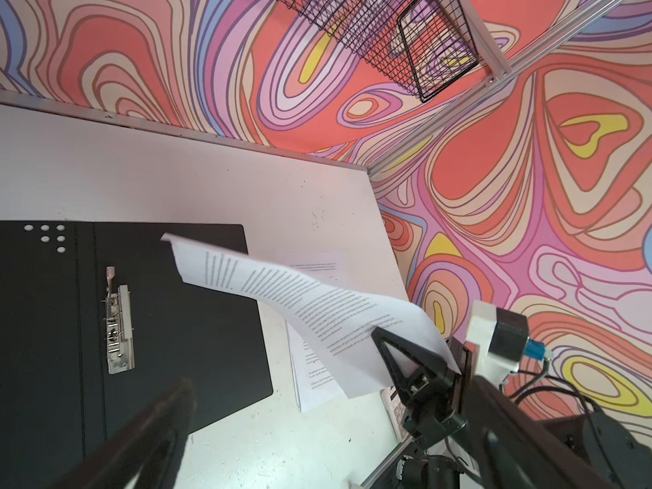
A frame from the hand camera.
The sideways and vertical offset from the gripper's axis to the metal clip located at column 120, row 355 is 10.8 in left and 8.2 in down.
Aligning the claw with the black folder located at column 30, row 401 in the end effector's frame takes 13.0 in left and 8.0 in down.
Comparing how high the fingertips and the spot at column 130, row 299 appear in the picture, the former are lower.
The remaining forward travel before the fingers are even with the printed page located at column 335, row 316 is 7.6 in.
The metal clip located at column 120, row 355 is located 15.9 in from the end effector's fingertips.
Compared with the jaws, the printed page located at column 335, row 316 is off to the right.
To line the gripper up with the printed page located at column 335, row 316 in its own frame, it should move 0.6 in right and 5.3 in down.
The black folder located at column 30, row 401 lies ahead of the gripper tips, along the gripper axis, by 5.6 in.
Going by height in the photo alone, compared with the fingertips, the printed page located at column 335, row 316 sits higher.
